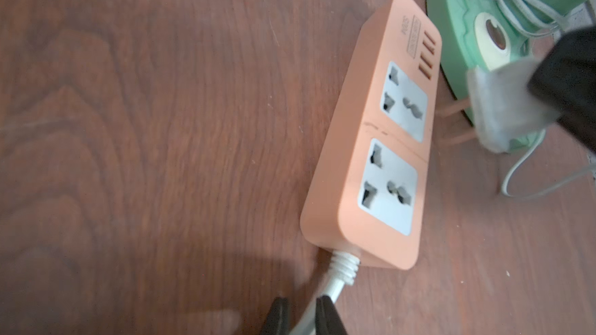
The arm's lateral step to align the jaws with the peach power strip seen at (362, 209) is 2 centimeters to the right.
In gripper coordinates, the vertical delta from the gripper's pointing axis to the peach power strip seen at (362, 209) is 3 centimeters up.
